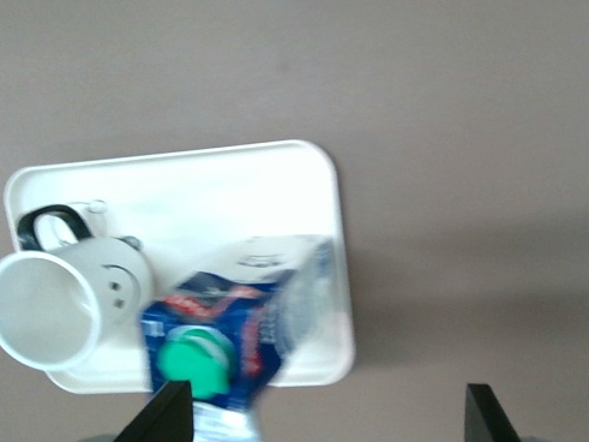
If the hand keeps moving straight where it points, how far until the fingertips are level with the green cap?
Answer: About 2.3 in
In this wrist-cam shot, should you move up or down to point straight at the tray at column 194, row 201?
Answer: Up
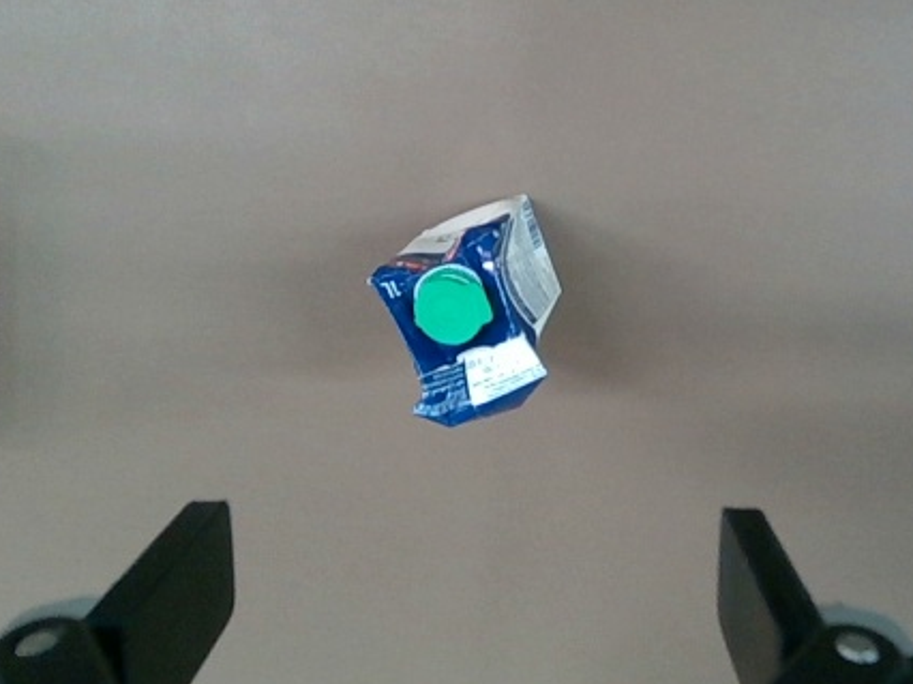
If the hand keeps moving straight where it points, how far until the fingertips are level with the green cap?
Answer: About 7.5 in
